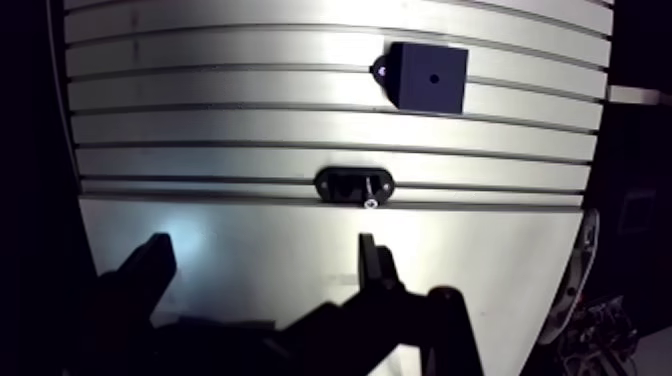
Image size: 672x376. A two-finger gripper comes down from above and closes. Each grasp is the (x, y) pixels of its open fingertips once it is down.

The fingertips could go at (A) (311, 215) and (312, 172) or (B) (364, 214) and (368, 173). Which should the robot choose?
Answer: B

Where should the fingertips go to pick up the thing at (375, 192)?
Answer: [[361, 177], [361, 210]]

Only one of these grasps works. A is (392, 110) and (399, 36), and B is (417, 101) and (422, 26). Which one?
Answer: A

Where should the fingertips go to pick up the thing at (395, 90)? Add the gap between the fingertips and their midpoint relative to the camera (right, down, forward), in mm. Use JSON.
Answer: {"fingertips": [[415, 114], [420, 37]], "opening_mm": 90, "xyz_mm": [98, -139, 414]}

